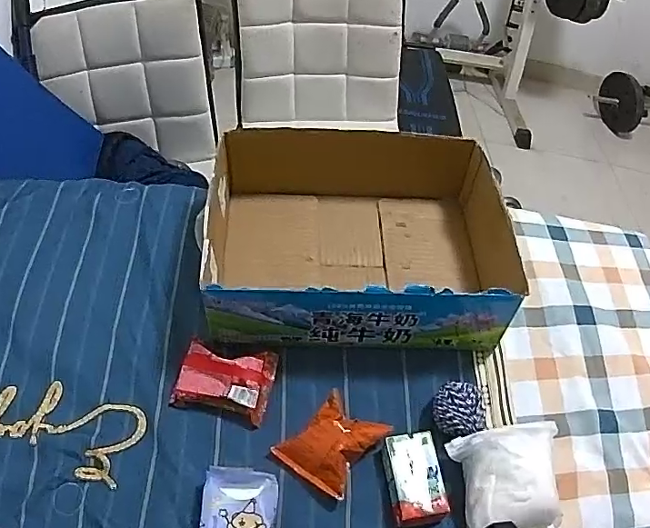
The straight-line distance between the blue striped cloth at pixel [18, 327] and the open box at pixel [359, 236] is 38 cm.
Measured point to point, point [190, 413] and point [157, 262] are 19 cm apart.
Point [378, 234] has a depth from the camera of 64 cm.
